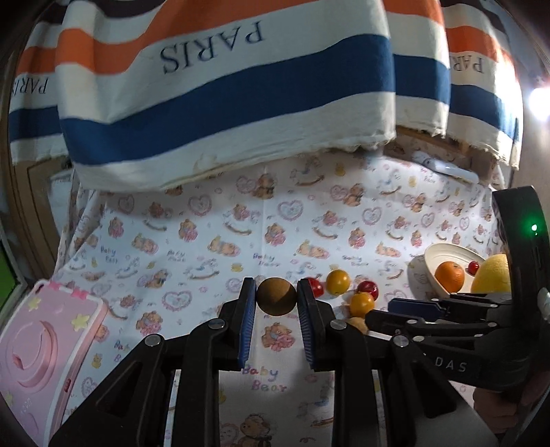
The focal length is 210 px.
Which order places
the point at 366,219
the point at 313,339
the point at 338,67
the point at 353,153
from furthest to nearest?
1. the point at 366,219
2. the point at 353,153
3. the point at 338,67
4. the point at 313,339

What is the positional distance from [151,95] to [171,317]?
24.5cm

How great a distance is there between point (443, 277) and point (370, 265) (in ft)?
0.37

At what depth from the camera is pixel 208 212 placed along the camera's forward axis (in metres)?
0.29

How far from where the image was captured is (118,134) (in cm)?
17.9

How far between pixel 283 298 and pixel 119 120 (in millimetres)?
261

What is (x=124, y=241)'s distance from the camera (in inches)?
11.02

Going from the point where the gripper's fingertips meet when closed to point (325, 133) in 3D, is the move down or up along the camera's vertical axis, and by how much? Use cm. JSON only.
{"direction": "up", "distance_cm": 12.7}

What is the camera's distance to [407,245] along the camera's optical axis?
0.32m

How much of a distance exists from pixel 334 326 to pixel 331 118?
6.99 inches

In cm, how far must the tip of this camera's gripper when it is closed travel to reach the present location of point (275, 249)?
17.5

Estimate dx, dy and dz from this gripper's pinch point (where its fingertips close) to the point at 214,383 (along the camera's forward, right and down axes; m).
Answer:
(-0.079, -0.018, 0.014)

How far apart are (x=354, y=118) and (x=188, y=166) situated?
0.567 feet

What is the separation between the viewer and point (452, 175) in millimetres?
272

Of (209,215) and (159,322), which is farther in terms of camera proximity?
(209,215)

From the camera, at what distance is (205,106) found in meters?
0.19

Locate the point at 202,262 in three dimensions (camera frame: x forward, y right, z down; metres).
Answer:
(0.275, -0.098, 0.045)

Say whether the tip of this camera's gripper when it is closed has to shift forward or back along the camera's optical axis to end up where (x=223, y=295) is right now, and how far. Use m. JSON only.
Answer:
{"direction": "forward", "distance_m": 0.094}

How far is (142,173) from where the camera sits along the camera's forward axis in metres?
0.19

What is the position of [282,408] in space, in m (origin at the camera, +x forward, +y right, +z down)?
(0.116, 0.006, 0.134)

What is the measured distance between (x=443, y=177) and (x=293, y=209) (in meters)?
0.28

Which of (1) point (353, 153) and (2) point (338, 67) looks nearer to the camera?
(2) point (338, 67)

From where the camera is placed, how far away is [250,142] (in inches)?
7.98

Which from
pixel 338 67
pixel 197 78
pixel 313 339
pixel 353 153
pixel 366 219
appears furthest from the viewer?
pixel 366 219

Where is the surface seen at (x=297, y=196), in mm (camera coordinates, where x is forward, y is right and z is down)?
(291, 33, -46)

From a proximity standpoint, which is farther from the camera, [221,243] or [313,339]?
[221,243]

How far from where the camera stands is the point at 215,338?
0.07 m
